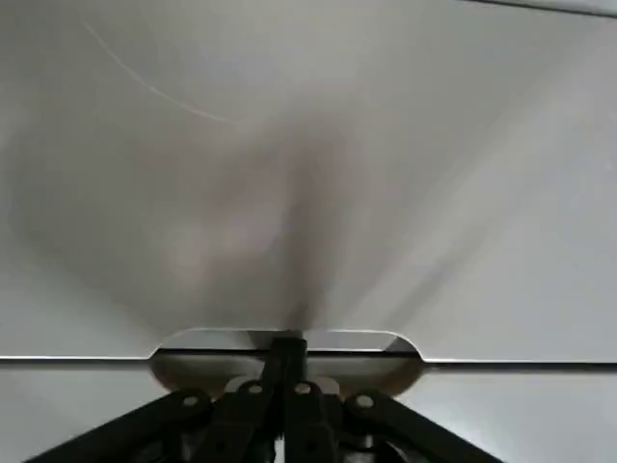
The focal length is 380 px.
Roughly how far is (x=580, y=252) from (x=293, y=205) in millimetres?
120

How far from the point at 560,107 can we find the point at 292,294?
12.9cm

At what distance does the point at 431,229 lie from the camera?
0.483 feet

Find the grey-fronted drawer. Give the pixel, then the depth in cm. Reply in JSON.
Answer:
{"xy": [290, 193], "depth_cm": 14.2}

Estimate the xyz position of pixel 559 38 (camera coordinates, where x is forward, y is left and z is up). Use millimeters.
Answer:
(145, -98, 78)

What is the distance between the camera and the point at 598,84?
0.15 metres

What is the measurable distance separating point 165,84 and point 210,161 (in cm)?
3.2

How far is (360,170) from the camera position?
14.3cm

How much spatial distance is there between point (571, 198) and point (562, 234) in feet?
0.05

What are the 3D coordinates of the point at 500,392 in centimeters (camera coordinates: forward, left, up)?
(16.3, -8.4, -6.8)

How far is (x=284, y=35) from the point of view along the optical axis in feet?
0.45

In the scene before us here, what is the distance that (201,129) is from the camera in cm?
13.7

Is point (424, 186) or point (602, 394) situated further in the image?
point (602, 394)

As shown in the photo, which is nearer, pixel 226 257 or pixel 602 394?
pixel 226 257

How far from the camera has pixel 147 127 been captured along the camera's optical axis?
0.14m

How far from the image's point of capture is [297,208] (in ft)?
0.47

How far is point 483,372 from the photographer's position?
16.1 centimetres
